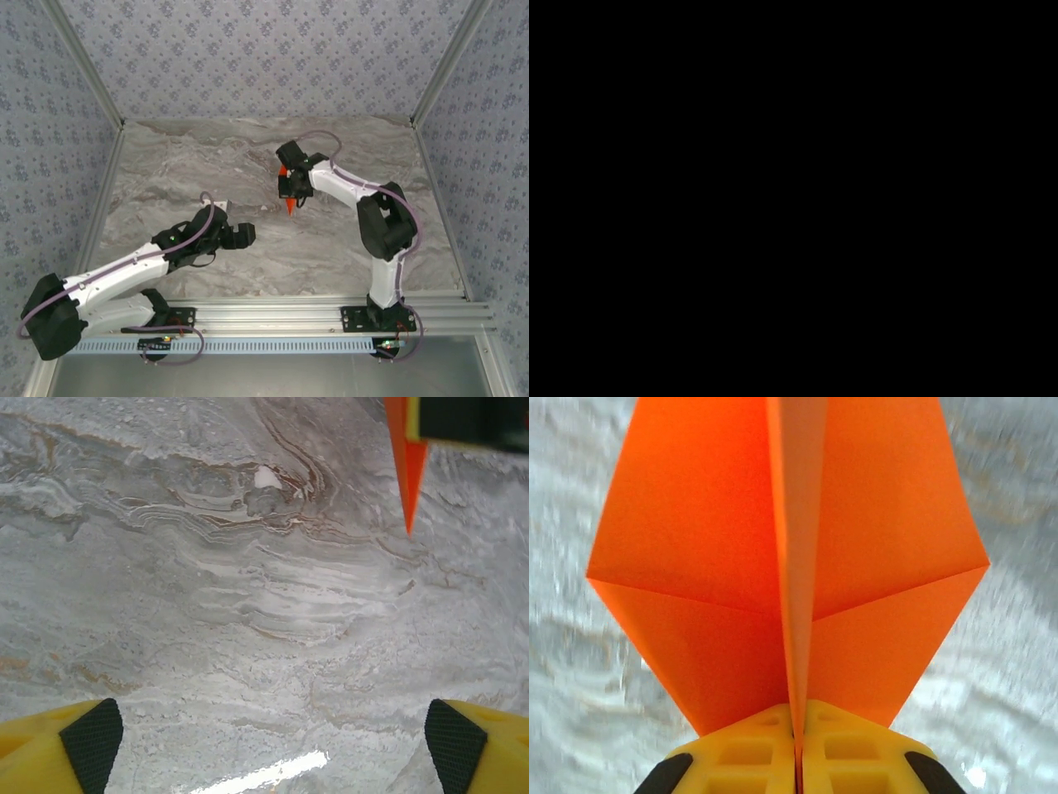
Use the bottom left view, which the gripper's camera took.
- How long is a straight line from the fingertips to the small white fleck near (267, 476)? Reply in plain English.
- Straight-line range from the fingertips to the small white fleck near (267, 476): 18.9 centimeters.
